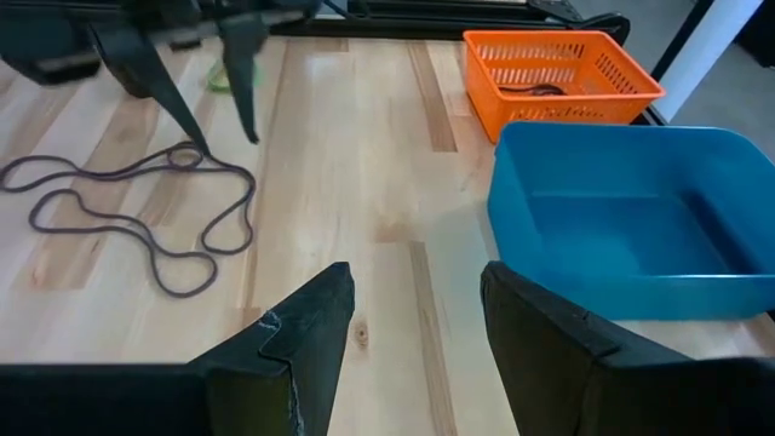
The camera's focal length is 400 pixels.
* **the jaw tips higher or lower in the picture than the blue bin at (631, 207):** lower
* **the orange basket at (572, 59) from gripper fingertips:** 39.5 cm
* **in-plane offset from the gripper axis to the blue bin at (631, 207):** 18.8 cm right; 5.0 cm down
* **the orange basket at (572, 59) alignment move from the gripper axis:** 18.3 cm right; 6.4 cm up
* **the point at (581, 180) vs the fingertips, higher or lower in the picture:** higher
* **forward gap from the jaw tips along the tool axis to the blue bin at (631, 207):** 20.4 cm
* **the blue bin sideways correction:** 18.8 cm right
